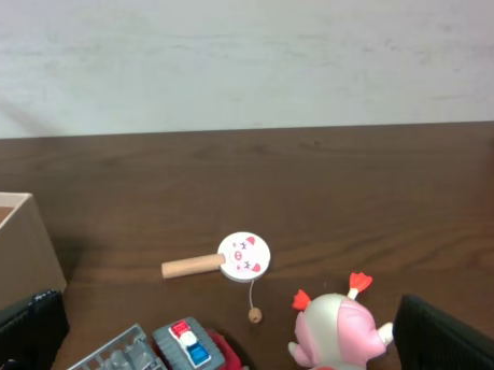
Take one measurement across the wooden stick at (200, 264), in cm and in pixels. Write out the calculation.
True span ≈ 5.8 cm
Opposite edges: (161, 271), (224, 260)
Apparent span = √((224 − 161)² + (271 − 260)²) = 64 px
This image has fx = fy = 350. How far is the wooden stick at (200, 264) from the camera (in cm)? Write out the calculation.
Depth = focal length × true span ÷ apparent span = 350 × 5.8 ÷ 64 = 31.7 cm
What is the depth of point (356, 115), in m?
0.618
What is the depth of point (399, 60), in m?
0.567
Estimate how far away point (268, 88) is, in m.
0.582
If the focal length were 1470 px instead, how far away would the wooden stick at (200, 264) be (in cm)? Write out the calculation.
Depth = focal length × true span ÷ apparent span = 1470 × 5.8 ÷ 64 = 133.2 cm
